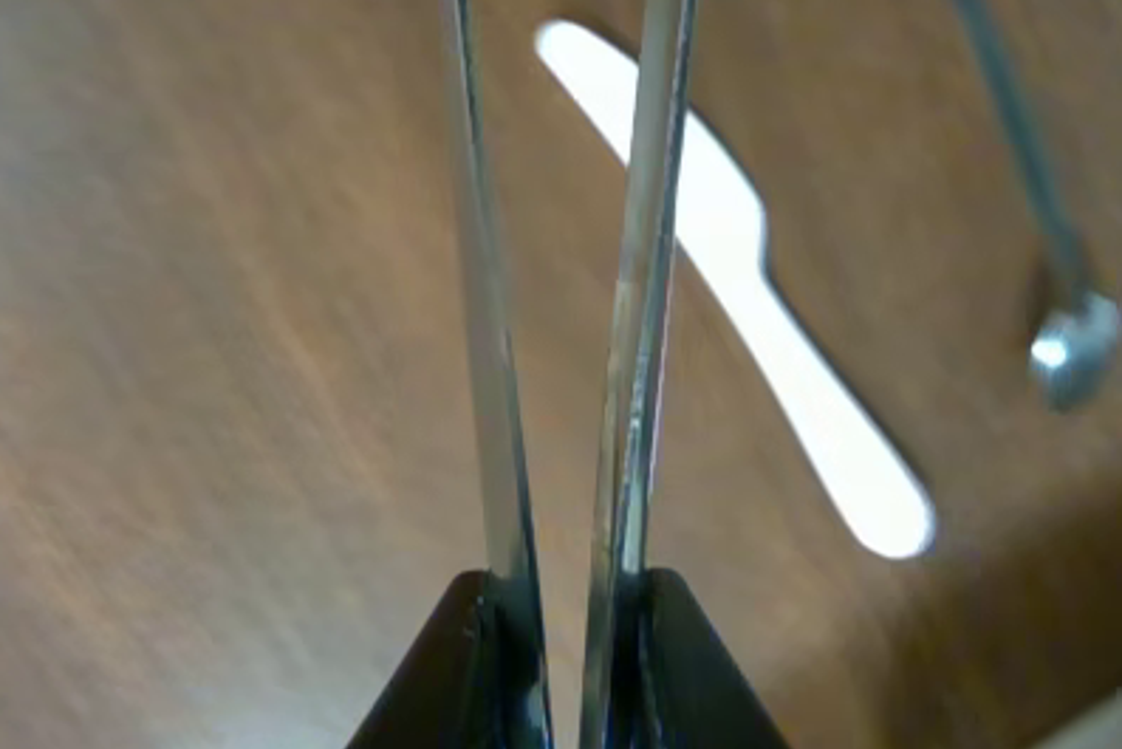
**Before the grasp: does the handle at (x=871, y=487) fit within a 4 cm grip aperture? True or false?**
True

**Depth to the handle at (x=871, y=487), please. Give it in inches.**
10.4 in

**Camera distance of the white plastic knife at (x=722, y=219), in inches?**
9.6 in

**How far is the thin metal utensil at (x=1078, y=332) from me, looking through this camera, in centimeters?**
27.3 cm

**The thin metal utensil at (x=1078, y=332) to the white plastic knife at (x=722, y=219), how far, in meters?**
0.119 m

